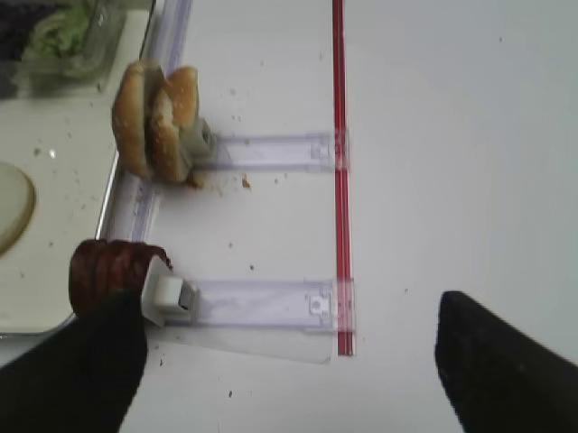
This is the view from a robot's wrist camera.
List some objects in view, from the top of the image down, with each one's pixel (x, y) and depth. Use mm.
- clear plastic container: [98, 23]; 423 mm
- green lettuce: [61, 34]; 435 mm
- white tray: [66, 146]; 400 mm
- round white food slice: [17, 198]; 364 mm

